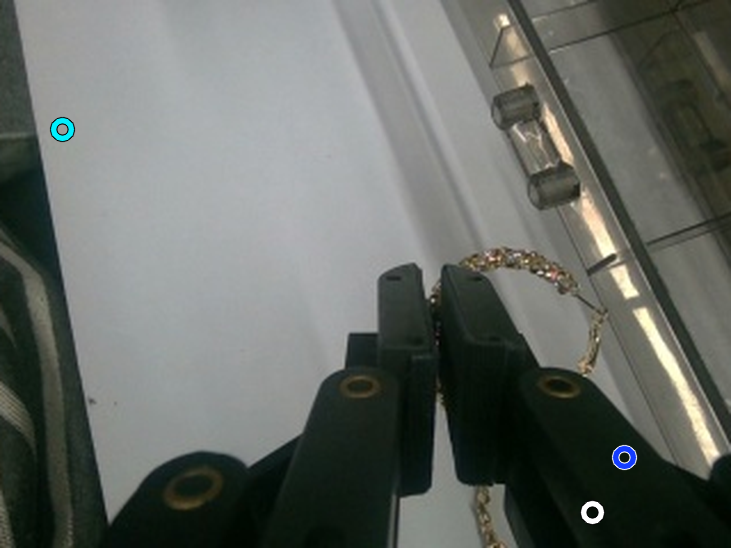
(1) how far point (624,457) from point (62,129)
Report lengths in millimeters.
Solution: I get 199 mm.
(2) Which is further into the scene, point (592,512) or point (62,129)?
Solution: Point (62,129) is the more distant one.
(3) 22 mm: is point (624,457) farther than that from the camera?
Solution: yes
